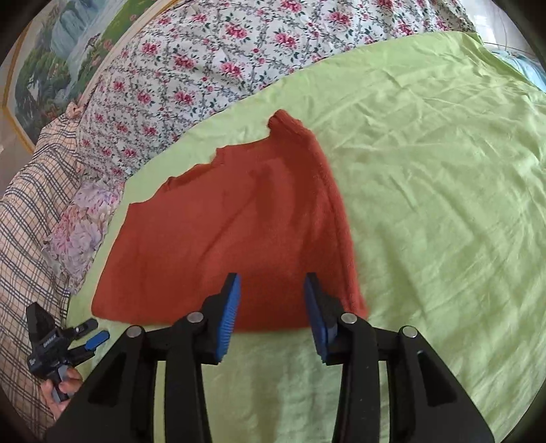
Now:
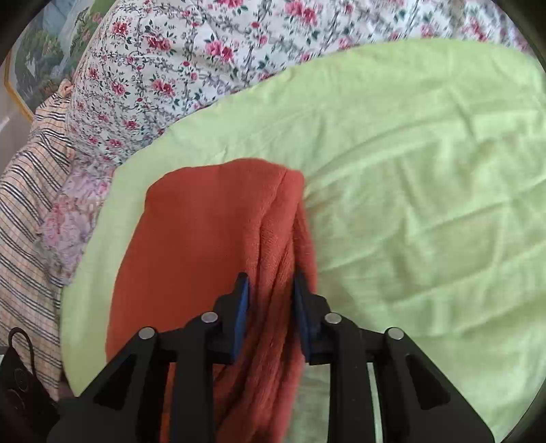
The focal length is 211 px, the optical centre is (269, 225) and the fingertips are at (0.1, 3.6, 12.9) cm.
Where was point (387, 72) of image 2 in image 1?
[345, 71]
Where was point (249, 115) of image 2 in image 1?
[257, 113]
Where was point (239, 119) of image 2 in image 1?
[249, 116]
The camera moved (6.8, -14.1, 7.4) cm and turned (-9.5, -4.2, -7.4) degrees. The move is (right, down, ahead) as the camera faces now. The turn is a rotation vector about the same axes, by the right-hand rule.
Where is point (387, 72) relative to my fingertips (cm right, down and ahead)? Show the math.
Match in image 1: (345, 71)
Lens distortion: too large to triangulate
Depth by eye ≈ 16.6 cm
Right of the camera ≈ 13.6 cm
Down from the camera ≈ -17.8 cm
Offset = (right, down, depth) - fingertips = (13.6, -17.8, 16.6) - (0.1, 3.6, 12.9) = (13.5, -21.4, 3.7) cm
Between the fingers? no
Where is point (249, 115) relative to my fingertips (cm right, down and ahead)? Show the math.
Match in image 1: (257, 113)
Lens distortion: too large to triangulate
Depth by eye ≈ 26.6 cm
Right of the camera ≈ -2.8 cm
Down from the camera ≈ -15.4 cm
Offset = (right, down, depth) - fingertips = (-2.8, -15.4, 26.6) - (0.1, 3.6, 12.9) = (-2.9, -19.0, 13.7) cm
Between the fingers? no
